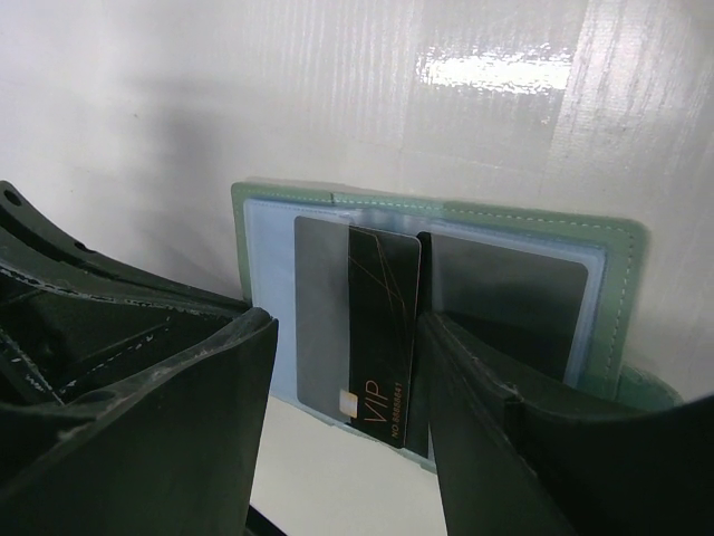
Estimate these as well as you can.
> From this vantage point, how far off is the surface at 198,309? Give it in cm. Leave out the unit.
19.0
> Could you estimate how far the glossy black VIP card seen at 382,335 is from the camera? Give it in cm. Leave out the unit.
16.2
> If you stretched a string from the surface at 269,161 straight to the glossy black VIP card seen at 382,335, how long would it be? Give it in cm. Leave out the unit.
8.9
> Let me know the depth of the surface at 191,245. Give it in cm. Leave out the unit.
23.5
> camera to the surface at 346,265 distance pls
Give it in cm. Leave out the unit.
16.4
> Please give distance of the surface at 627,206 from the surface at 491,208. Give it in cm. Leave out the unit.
3.7
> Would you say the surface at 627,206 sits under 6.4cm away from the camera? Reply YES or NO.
NO
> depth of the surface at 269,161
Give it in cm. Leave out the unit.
19.0
